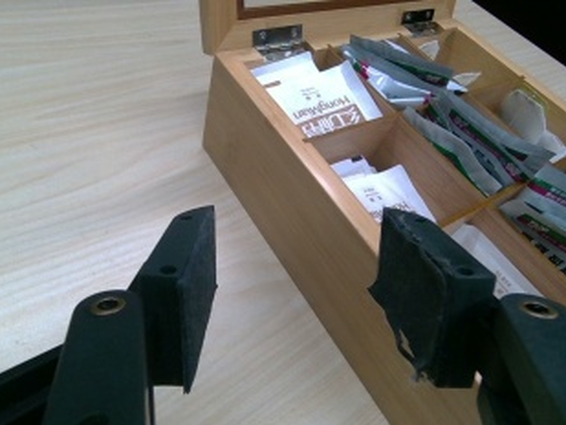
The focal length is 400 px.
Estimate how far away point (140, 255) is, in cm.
22.5
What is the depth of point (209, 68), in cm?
34.2
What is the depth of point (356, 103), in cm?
23.9
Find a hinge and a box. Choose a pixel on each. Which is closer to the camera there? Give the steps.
Hinge: at (277, 41), depth ~ 24.8 cm
Box: at (317, 226), depth ~ 19.7 cm
Compare the depths: 19.7 < 24.8
Closer: box
